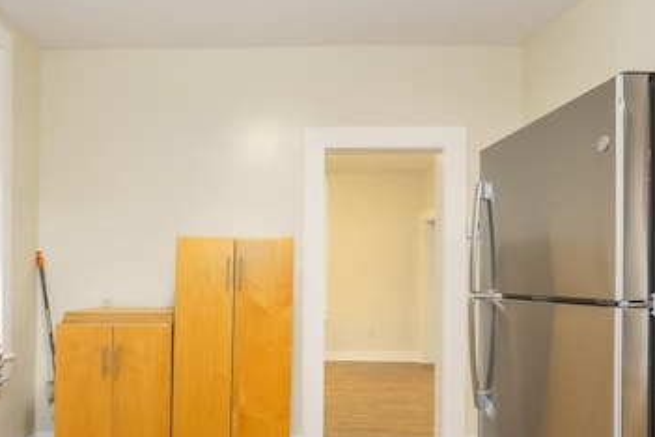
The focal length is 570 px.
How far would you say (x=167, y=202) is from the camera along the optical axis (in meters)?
3.72

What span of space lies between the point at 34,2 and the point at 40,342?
80.9 inches

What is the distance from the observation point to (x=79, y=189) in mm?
3666

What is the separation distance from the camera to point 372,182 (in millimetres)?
8681

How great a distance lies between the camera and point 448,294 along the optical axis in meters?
3.84

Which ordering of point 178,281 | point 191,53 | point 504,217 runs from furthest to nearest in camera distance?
point 191,53
point 178,281
point 504,217

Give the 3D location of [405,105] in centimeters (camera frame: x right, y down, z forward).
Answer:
(49, -73, 398)

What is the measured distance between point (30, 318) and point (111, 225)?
2.63 feet

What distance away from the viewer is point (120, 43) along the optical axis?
3705mm

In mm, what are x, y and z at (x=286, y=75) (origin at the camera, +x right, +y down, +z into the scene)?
(-294, -932, 3912)

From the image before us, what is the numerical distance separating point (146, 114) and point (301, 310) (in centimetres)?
167

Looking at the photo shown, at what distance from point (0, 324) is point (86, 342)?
59 centimetres

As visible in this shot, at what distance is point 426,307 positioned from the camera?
827 centimetres

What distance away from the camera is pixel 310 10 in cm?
338

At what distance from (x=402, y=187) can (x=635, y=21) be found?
5695 millimetres

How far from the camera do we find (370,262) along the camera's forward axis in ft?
28.1

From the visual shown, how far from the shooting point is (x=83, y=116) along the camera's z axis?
3.72 meters

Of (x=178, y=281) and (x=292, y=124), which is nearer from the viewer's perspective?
(x=178, y=281)

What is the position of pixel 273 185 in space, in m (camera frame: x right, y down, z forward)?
(-0.37, -0.21, 3.82)

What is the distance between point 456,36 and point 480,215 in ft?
6.42

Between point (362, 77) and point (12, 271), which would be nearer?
point (12, 271)

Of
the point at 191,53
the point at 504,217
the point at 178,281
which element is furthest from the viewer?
the point at 191,53

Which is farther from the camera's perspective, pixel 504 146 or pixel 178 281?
pixel 178 281
